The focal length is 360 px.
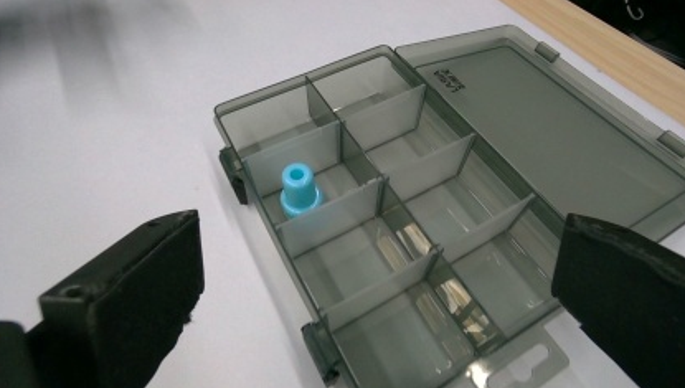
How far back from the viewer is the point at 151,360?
6.3cm

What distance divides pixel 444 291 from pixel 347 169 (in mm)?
102

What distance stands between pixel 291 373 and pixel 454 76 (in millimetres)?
229

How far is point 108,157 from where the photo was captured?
256mm

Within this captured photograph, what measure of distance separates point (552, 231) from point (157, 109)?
11.23 inches

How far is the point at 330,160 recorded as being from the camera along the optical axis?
0.239 metres

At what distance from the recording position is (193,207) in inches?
9.13

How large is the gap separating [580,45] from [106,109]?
0.408 meters

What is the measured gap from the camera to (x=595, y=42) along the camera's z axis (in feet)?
1.060

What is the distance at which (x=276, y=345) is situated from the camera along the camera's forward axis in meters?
0.185

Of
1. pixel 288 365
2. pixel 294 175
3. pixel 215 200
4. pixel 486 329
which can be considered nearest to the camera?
pixel 486 329

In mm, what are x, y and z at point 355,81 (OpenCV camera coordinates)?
(10, -82, 263)

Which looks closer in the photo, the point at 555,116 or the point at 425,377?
the point at 425,377

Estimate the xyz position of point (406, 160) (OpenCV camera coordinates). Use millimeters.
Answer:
(44, -23, 246)

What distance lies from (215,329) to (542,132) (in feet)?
0.819

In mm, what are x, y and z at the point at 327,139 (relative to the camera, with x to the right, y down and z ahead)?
(-9, -33, 220)

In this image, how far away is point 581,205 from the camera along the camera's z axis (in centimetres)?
22.4

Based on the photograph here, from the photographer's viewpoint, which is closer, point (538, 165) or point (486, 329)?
point (486, 329)

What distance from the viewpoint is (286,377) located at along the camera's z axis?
6.99 inches

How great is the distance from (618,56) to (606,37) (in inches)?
1.02

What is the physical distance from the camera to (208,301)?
0.652 feet

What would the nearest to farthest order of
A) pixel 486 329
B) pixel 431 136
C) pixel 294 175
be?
pixel 486 329, pixel 294 175, pixel 431 136

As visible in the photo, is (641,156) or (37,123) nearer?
(641,156)
